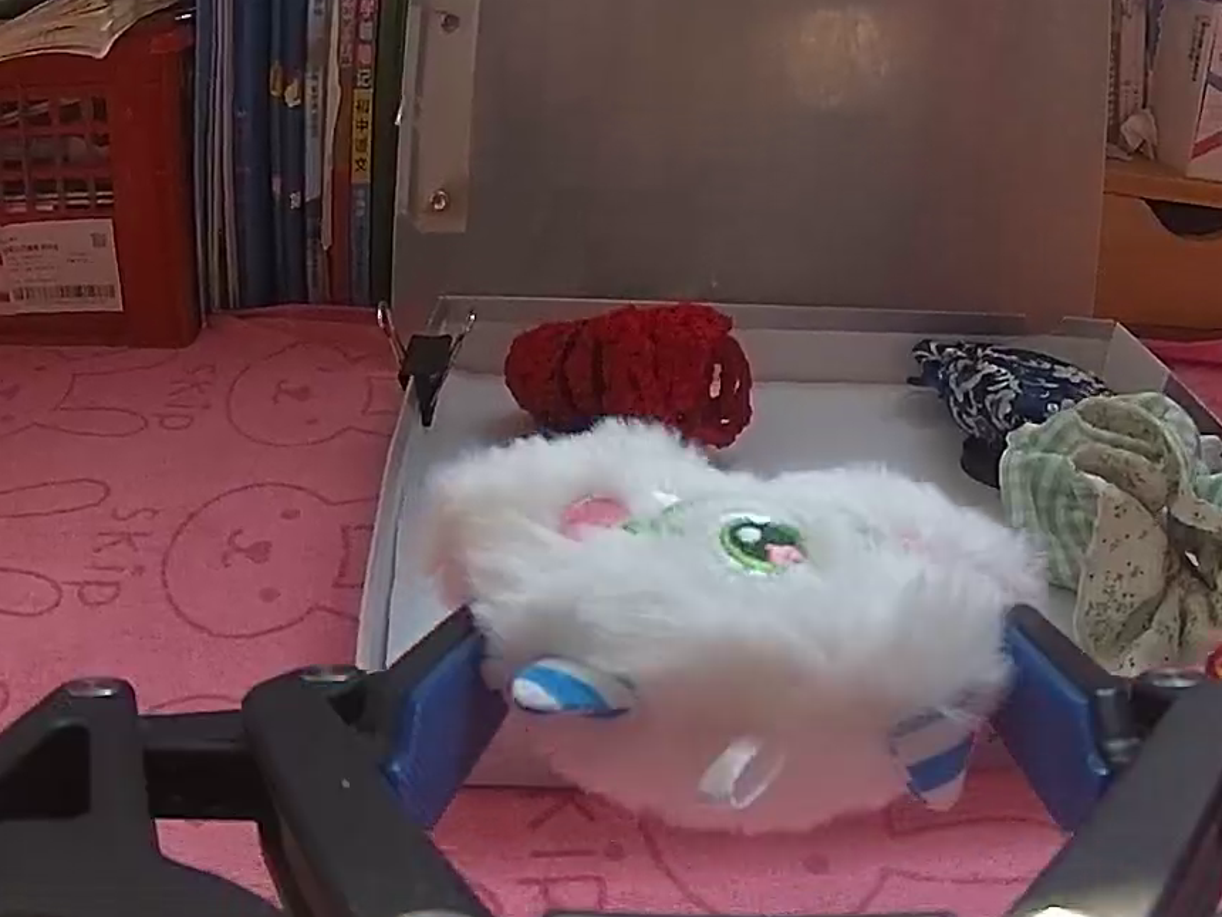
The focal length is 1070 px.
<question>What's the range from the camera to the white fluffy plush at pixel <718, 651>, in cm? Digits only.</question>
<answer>11.8</answer>
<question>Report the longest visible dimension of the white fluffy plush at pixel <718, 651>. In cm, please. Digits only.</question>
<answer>7.2</answer>
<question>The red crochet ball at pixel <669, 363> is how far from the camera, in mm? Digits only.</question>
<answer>350</answer>
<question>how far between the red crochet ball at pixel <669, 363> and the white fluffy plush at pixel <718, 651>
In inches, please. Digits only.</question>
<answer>9.3</answer>
